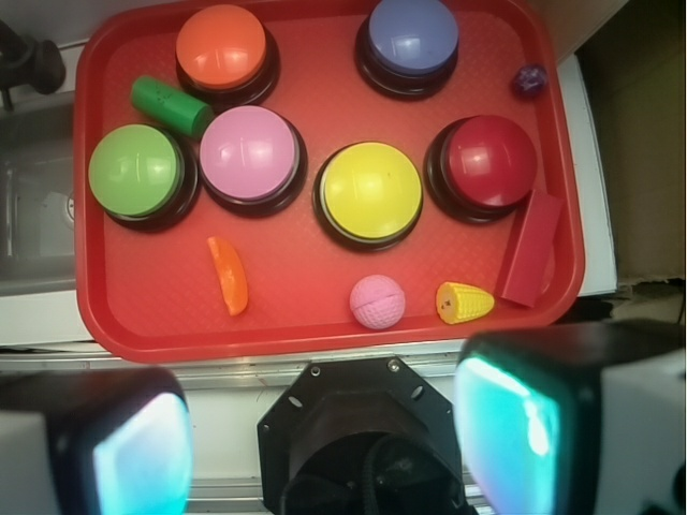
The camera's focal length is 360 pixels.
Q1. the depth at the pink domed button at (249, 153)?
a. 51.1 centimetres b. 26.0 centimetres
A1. b.

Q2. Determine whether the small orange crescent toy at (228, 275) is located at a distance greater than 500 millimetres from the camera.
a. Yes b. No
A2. b.

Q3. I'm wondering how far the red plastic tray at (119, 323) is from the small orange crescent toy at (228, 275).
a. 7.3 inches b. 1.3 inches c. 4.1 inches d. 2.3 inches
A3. c.

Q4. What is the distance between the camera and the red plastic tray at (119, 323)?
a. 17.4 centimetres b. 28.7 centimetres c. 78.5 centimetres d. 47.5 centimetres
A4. b.

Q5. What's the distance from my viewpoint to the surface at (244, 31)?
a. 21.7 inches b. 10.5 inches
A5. b.

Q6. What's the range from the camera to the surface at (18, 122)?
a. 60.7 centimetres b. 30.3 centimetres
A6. b.

